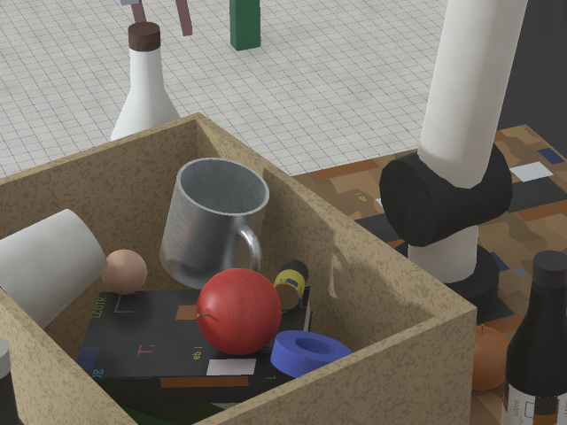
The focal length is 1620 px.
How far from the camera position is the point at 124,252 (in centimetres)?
141.2

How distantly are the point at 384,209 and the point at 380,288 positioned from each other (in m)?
0.272

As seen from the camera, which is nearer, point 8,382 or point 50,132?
point 8,382

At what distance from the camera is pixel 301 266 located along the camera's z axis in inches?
55.09

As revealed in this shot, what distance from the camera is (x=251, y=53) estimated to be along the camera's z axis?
375.6 cm

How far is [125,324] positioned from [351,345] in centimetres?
20.1

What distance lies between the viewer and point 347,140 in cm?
340.5

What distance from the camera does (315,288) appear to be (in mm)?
1449

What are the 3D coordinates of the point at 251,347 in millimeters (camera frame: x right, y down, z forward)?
(-26, 108, 1303)

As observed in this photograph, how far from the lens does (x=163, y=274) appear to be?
1598 millimetres

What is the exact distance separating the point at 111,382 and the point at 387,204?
0.409 m

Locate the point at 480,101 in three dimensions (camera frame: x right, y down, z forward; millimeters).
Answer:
(182, -102, 1496)

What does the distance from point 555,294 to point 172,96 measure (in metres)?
2.341

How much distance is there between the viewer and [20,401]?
131.3cm

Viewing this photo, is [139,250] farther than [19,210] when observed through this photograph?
Yes

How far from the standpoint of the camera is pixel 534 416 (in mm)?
1355

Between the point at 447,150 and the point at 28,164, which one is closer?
the point at 447,150
